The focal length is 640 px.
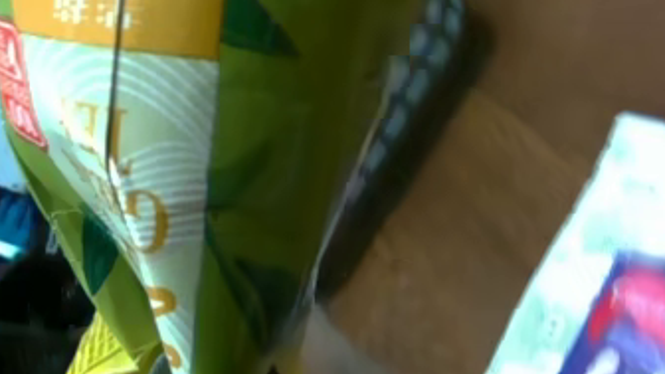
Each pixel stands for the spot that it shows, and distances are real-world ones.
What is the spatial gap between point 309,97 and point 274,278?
20 millimetres

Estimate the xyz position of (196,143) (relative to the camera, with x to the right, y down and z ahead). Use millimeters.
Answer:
(-14, -4, 63)

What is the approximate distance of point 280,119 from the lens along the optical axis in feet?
0.214

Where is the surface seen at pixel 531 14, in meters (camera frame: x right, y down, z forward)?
(0.170, -0.151, 0.593)

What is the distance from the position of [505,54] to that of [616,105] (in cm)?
14.8

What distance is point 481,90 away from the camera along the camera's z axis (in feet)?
1.993

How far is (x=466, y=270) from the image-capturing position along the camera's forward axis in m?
0.524

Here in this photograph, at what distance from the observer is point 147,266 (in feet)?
0.222

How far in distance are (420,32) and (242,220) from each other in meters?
0.534

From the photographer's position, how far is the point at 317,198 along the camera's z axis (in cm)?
7.1

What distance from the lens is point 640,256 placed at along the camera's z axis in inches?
14.92

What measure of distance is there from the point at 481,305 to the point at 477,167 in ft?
0.407

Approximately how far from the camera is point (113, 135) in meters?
0.063

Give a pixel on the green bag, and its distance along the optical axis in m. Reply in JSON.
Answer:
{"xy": [179, 99], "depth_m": 0.062}

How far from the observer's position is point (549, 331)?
38.8cm

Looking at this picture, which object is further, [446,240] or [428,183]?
[428,183]

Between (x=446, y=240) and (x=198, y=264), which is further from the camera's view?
(x=446, y=240)

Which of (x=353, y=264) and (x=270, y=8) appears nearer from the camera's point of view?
(x=270, y=8)
